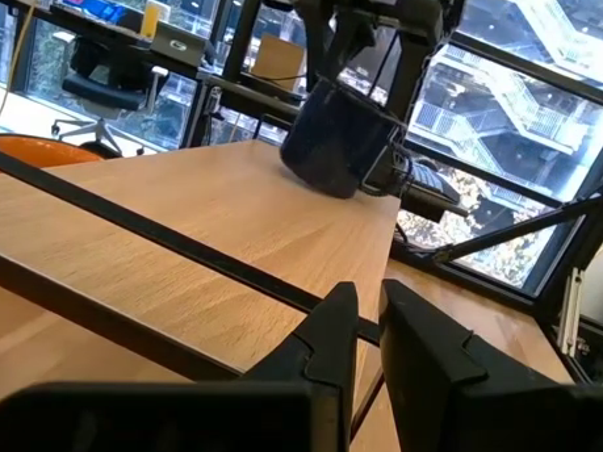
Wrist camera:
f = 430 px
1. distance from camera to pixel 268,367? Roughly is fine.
6 cm
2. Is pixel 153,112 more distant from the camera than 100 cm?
Yes
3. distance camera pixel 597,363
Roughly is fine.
71 cm
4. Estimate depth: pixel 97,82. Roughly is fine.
303 cm
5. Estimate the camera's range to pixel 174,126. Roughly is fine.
320 cm
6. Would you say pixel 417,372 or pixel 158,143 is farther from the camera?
Pixel 158,143
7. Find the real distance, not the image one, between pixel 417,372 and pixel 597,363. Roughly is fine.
84 cm
